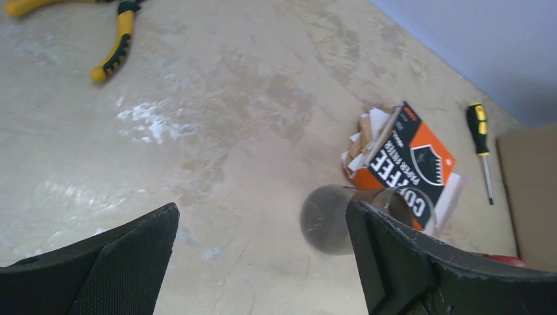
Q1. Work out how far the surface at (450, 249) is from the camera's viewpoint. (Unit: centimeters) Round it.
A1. Roughly 9 cm.

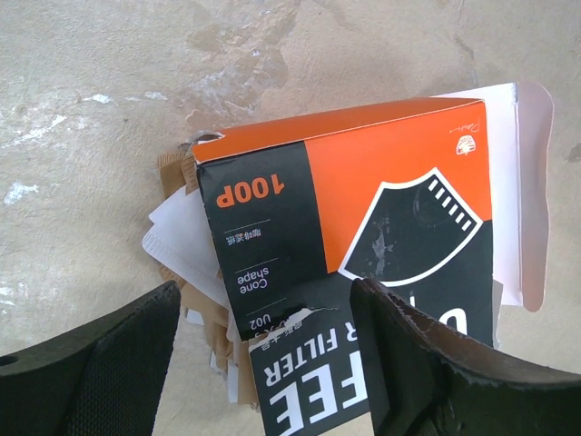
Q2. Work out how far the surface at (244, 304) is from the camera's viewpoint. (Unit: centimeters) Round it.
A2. Roughly 15 cm.

